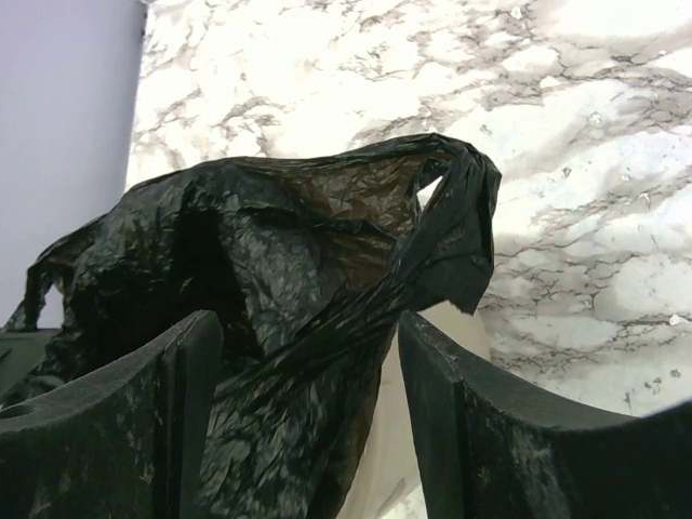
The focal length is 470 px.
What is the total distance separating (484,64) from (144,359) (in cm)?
42.0

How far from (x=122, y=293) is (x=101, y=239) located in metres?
0.03

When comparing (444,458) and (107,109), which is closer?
(444,458)

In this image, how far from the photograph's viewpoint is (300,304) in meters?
0.20

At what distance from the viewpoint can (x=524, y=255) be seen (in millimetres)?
397

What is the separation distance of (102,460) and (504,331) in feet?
1.23

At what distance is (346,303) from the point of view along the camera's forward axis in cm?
18.8

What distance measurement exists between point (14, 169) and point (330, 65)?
0.49m

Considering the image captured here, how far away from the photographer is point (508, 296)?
0.40 metres

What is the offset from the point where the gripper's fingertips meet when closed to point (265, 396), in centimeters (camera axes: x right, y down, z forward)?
(-2.0, 3.5, 3.9)

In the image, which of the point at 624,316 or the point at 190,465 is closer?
the point at 190,465

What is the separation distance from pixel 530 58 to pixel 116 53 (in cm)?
67.3

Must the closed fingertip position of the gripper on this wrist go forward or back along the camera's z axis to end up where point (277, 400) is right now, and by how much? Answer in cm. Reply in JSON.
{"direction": "forward", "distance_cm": 3.8}

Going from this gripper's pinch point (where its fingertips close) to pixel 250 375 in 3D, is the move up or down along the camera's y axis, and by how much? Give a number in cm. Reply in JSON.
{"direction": "down", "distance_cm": 2.8}

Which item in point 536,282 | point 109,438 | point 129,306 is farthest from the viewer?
point 536,282

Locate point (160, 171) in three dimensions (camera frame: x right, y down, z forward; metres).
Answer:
(-0.279, -0.132, 0.690)

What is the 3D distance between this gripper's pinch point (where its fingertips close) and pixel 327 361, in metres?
0.04

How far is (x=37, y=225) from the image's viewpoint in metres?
0.69

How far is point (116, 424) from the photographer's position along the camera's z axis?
0.244 ft

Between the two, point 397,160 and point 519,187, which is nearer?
point 397,160

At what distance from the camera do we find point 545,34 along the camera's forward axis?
402mm

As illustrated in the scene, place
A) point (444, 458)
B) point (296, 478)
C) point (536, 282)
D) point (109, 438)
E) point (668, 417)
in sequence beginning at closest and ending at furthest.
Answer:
point (668, 417)
point (109, 438)
point (444, 458)
point (296, 478)
point (536, 282)

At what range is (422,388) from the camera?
113 millimetres

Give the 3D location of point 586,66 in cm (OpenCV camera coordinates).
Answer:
(19.2, -15.5, 38.3)

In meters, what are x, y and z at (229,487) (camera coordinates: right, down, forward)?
(-0.046, 0.090, 0.181)

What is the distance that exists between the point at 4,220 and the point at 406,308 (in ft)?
2.31

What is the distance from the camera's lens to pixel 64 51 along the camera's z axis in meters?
0.70
